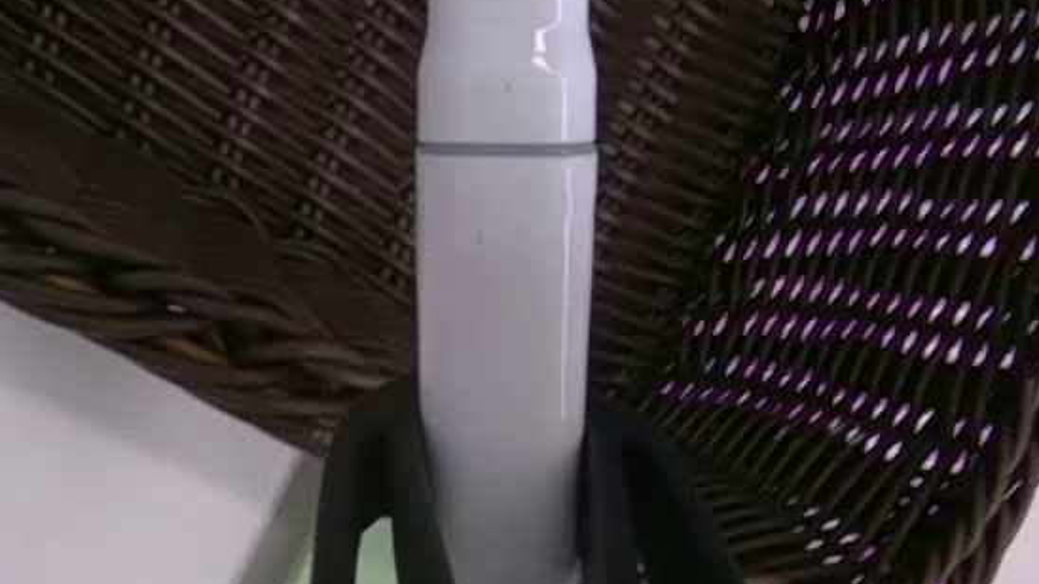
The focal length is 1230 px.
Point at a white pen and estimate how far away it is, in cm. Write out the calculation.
Pixel: (507, 247)
Edges: (419, 389), (584, 389)
Size in the image = 584 − 419 = 165 px
Actual size ≈ 1.6 cm
Depth = focal length × actual size / size in the image = 1230 × 1.6 / 165 = 11.9 cm
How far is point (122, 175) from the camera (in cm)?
21.4
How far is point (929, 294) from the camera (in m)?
0.249
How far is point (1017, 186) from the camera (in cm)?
24.1
